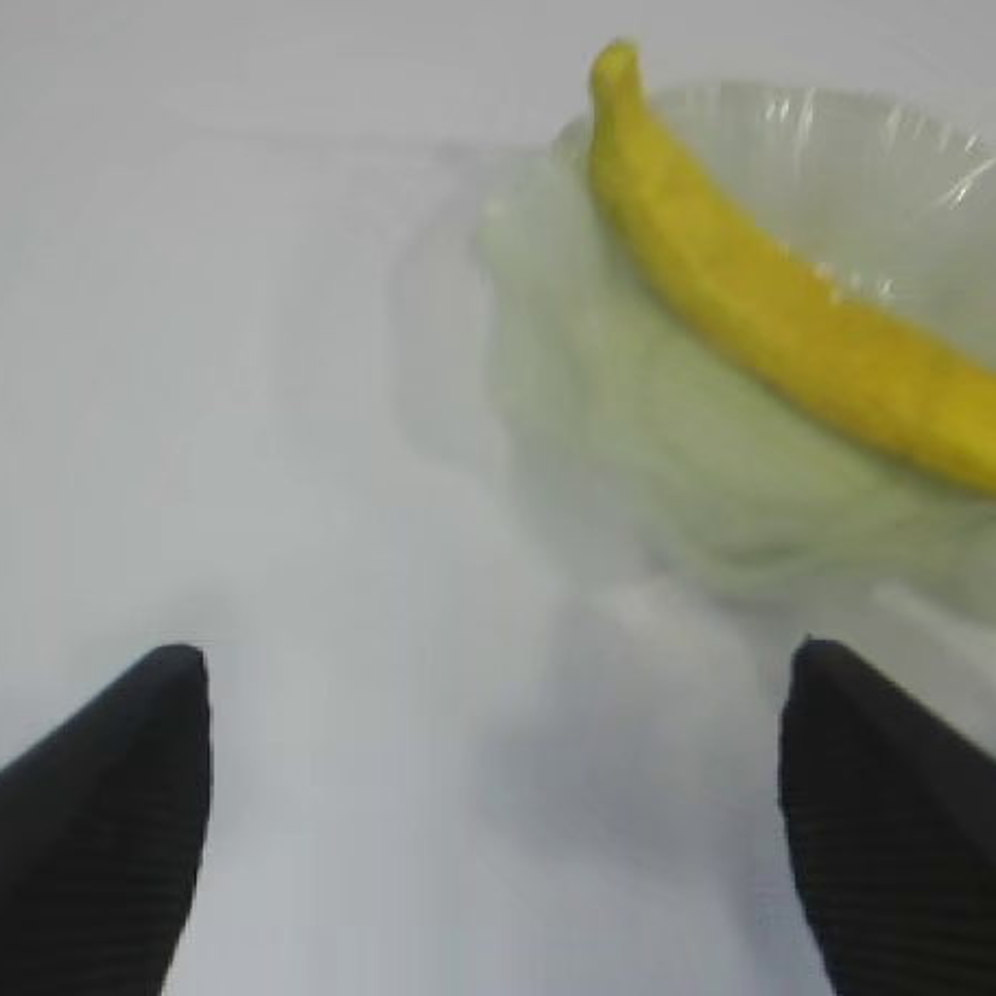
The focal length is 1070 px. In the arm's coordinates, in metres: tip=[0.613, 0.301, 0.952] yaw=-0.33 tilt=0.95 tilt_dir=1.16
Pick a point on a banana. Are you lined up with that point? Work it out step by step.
Banana: at (848, 361)
Spot straight below the gripper: (408, 956)
Error right in the picture ≈ 0.134 m
Error up in the picture ≈ 0.174 m
Picture right, in the arm's axes = (cos(yaw), sin(yaw)) = (cos(-0.33), sin(-0.33)) = (0.946, -0.324)
Picture up, in the arm's axes = (-sin(yaw), cos(yaw)) = (0.324, 0.946)
Move = error right × picture right + error up × picture up = 0.134 × (0.946, -0.324) + 0.174 × (0.324, 0.946) = (0.183, 0.121) m
Goal = tip + move = (0.613, 0.301) + (0.183, 0.121) = (0.796, 0.422) m
Length of the move = √(0.183² + 0.121²) = 0.219 m
Lined up (within 0.02 m)? 0.219 ≥ 0.02, so no
